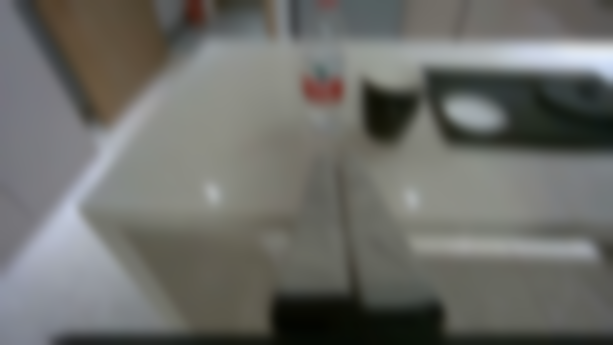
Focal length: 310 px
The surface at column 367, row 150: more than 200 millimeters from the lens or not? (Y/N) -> Y
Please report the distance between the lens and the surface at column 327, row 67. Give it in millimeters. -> 428
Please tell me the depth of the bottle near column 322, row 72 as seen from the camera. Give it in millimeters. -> 433
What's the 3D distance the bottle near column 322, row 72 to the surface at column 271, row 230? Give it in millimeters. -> 227
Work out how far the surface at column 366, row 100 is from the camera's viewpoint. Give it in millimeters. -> 453
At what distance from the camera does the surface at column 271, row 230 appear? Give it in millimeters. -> 387
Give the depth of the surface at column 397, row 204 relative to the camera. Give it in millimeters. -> 396
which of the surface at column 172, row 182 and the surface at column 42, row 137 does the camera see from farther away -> surface at column 42, row 137
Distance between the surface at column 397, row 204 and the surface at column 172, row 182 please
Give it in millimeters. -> 295
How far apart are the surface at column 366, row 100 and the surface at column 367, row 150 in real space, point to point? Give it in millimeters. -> 75
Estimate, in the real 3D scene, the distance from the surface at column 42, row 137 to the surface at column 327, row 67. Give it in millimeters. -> 1407
